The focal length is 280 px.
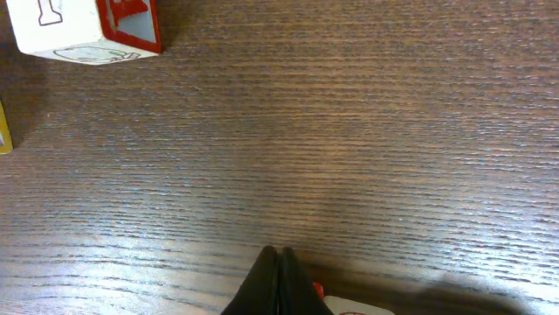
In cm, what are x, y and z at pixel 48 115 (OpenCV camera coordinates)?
(-10.3, -1.8, 12.6)

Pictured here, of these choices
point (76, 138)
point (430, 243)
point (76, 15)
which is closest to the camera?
point (76, 15)

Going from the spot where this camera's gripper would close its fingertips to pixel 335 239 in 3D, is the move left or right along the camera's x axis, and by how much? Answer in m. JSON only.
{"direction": "right", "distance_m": 0.023}

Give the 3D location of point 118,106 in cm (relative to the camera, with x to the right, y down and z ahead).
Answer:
(-6.7, -2.1, 11.9)

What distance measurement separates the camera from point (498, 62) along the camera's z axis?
0.091m

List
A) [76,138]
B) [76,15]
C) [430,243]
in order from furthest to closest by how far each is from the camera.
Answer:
[76,138]
[430,243]
[76,15]

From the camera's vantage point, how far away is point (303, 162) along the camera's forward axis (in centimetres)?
10.8

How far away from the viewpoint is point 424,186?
101 millimetres

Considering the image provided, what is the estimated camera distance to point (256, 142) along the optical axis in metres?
0.110

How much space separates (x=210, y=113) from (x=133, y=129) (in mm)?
36

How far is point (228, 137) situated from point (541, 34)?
0.357ft

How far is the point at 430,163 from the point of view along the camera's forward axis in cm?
10.0

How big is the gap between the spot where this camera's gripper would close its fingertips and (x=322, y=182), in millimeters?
33

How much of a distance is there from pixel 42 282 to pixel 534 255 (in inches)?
8.52

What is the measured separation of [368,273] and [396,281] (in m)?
0.011

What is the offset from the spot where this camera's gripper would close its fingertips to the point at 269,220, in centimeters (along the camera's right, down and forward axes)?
(-0.3, -0.9, 2.0)

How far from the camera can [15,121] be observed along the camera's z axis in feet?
0.426

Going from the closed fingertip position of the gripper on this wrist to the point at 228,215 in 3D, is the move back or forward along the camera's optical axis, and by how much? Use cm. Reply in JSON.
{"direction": "forward", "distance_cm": 2.3}

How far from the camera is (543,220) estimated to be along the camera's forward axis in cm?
9.6

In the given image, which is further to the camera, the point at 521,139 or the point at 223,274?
the point at 223,274

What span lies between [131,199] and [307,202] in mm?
78

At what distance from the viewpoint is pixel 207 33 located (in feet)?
0.351

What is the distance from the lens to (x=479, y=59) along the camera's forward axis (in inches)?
3.61

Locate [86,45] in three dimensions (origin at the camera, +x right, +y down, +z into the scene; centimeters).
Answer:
(-5.9, -3.5, 8.8)

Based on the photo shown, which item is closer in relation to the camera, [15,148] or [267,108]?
[267,108]

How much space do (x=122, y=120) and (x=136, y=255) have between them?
0.061 metres

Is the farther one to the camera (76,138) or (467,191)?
(76,138)
